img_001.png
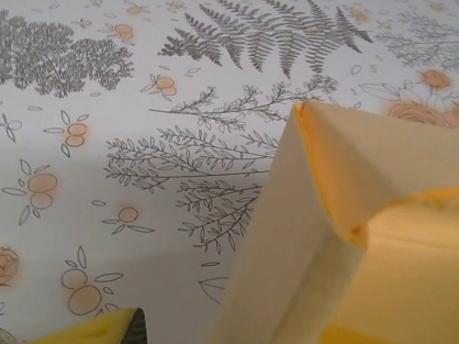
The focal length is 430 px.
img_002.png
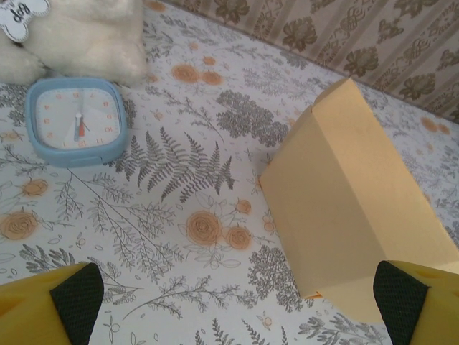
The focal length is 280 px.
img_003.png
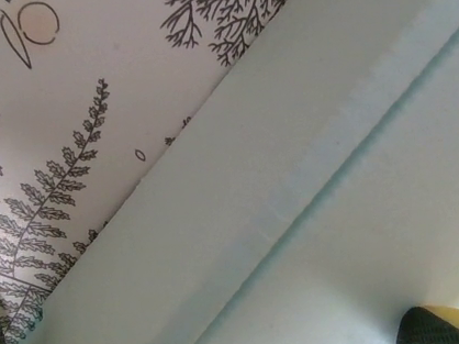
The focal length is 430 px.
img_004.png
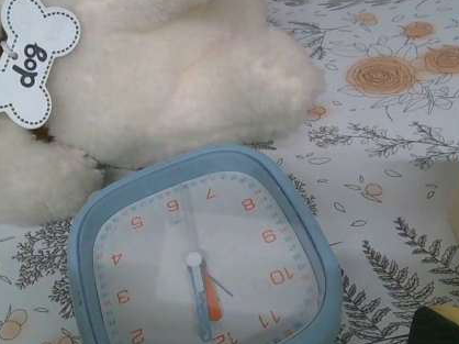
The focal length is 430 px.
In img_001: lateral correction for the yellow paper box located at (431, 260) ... Right.
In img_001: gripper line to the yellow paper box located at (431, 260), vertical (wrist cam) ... Up by 5 mm.
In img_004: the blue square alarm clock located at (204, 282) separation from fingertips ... 60 mm.
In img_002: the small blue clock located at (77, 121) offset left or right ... Left by 161 mm.
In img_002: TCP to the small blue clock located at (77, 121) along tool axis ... 208 mm.
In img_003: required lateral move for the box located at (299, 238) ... Right.
